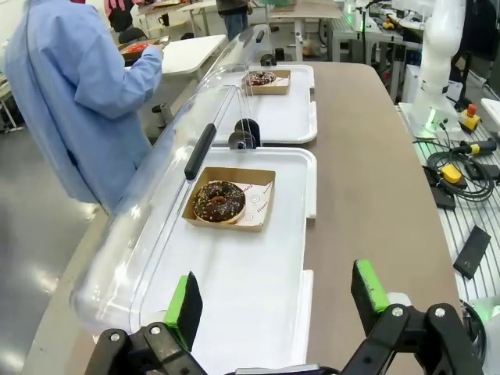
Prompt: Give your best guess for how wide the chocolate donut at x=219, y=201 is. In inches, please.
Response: 3.5 in

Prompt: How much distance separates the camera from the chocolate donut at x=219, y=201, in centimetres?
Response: 48.9 cm or so.

